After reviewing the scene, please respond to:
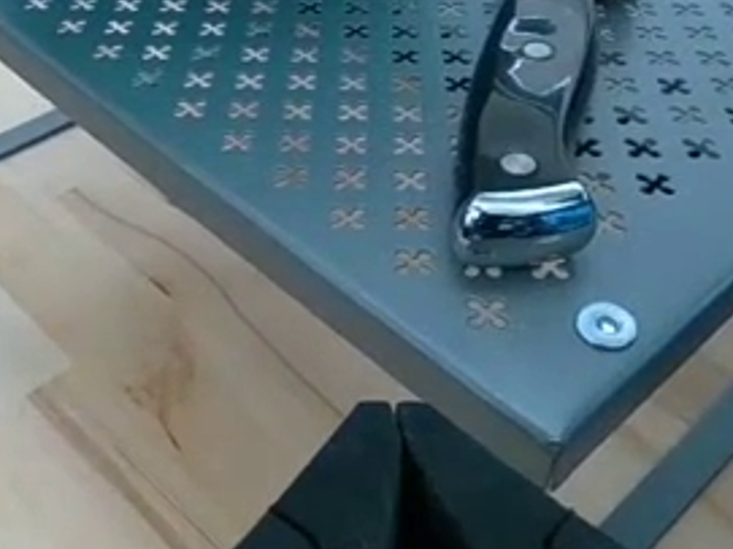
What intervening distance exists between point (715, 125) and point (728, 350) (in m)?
0.163

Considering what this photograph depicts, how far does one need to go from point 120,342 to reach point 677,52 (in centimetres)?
21.0

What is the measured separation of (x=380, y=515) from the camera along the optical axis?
0.237ft

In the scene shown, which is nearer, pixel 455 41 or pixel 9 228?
pixel 455 41

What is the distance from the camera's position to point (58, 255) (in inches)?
13.64

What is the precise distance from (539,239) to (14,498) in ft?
0.659

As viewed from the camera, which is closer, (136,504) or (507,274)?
(507,274)

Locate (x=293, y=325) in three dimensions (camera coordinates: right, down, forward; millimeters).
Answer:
(-28, 19, 323)

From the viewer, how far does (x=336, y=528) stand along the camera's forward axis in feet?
0.227

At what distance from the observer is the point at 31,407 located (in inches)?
11.51

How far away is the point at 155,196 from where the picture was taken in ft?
1.227

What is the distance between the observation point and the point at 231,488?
27.3 cm

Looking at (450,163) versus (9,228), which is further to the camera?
(9,228)

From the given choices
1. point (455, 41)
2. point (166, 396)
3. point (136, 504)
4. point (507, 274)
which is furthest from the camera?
point (166, 396)

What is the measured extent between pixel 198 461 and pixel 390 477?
21.1cm

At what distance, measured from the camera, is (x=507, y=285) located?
0.147 meters

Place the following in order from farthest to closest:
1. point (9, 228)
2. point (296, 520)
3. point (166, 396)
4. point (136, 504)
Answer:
point (9, 228) > point (166, 396) > point (136, 504) > point (296, 520)

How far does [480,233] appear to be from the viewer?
0.144 m

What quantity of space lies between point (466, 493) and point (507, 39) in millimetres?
123

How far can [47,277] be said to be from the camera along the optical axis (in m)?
0.337

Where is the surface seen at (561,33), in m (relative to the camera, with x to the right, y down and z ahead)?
(0.039, -0.048, 0.180)

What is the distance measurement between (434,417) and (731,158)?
0.105 metres

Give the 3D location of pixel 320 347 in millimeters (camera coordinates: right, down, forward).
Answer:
(-17, 27, 315)
